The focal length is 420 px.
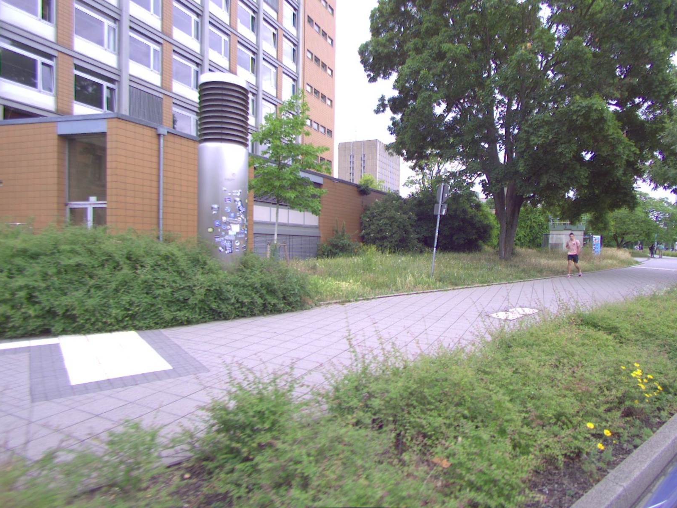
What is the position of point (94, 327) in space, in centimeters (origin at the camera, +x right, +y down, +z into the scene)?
(-341, 98, 607)

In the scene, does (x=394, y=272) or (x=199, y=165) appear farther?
(x=394, y=272)

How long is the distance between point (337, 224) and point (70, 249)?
19.3m

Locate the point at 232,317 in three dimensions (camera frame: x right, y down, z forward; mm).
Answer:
(-1775, 1025, 7209)

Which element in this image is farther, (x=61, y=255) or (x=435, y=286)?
(x=435, y=286)

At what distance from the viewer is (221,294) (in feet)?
23.5

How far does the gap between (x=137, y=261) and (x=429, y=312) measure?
5282 millimetres

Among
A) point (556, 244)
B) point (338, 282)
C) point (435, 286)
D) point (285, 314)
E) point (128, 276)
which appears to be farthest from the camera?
point (556, 244)

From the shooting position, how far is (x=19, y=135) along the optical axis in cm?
1477

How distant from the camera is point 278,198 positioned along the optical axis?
12.7 m

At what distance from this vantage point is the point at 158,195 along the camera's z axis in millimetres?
14693

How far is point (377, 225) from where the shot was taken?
27.3m

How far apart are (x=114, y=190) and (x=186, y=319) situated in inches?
336

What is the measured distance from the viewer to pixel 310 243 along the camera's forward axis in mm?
23182

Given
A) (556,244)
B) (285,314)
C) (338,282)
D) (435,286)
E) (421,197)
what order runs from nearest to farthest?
(285,314), (338,282), (435,286), (421,197), (556,244)

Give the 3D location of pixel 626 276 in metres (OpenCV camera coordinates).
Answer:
(12.19, 0.91, 17.19)

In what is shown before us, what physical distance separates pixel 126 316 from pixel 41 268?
1.30 metres

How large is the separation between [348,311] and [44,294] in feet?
15.4

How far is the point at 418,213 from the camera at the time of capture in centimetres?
3186

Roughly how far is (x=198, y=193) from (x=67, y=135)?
369 inches

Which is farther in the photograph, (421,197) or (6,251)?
(421,197)

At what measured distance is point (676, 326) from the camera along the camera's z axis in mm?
5414

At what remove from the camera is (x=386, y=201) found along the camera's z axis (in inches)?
1124
